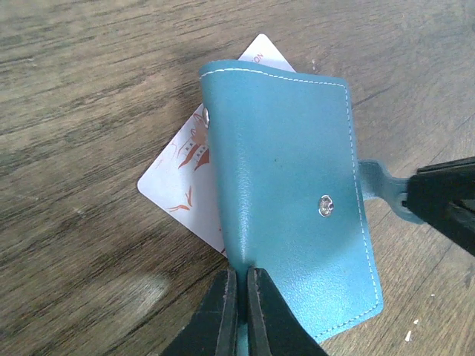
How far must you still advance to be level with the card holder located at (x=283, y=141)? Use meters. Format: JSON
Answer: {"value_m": 0.025}
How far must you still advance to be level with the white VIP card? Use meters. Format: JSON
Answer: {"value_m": 0.019}
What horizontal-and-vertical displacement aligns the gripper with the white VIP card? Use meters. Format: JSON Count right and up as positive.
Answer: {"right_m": -0.022, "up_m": 0.028}
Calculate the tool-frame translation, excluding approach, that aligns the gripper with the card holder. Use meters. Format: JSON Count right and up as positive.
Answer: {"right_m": 0.014, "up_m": 0.041}
